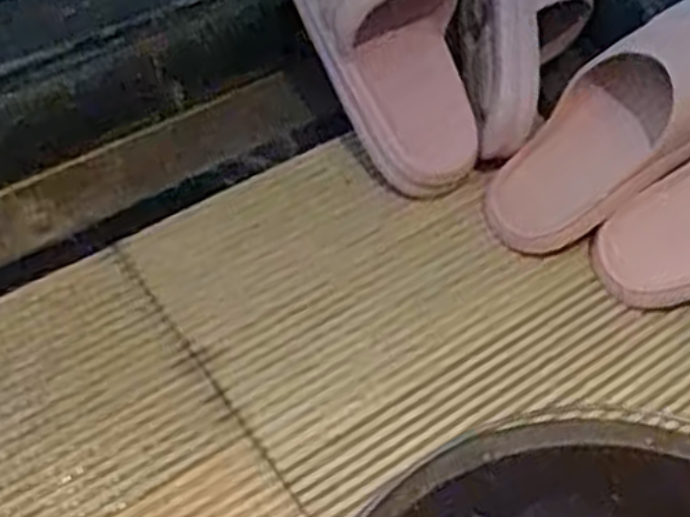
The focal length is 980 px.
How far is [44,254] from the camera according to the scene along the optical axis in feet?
2.25

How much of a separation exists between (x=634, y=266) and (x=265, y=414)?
28.0cm

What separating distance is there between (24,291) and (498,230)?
0.33m

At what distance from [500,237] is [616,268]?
86 mm

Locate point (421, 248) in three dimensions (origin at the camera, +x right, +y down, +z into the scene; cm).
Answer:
(5.6, -0.7, 71.0)

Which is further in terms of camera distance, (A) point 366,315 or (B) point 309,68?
(B) point 309,68

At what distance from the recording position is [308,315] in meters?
0.67

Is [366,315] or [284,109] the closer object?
[366,315]

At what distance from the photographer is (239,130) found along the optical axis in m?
0.77

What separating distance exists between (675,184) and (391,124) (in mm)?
209

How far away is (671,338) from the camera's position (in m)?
0.67

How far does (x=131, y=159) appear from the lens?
2.469ft

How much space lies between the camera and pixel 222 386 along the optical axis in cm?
63.8

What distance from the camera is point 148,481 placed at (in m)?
0.60

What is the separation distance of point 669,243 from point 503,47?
0.625 feet

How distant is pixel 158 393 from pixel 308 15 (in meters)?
0.28

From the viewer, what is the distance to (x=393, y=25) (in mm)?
701

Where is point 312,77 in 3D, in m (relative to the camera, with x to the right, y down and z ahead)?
(-0.025, -0.143, 0.783)

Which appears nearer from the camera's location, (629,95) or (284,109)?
(629,95)

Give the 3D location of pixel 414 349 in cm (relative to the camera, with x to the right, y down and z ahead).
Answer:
(4.7, 6.1, 65.9)

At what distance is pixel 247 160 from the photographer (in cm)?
77.7
